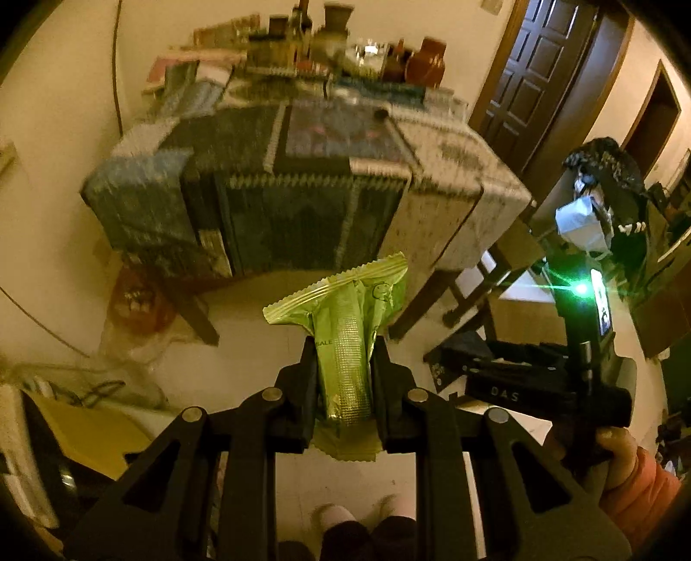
nearer to lens (the spot at pixel <350, 260> / the spot at pixel <479, 83>): spot at pixel <350, 260>
nearer of the spot at pixel <366, 154> and the spot at pixel <571, 332>: spot at pixel <571, 332>
the spot at pixel <357, 130> observed depth (cm): 39.1
the spot at pixel <499, 150> camera distance (cm): 161.8
lens-to-spot at pixel <337, 202> distance (cm): 35.1
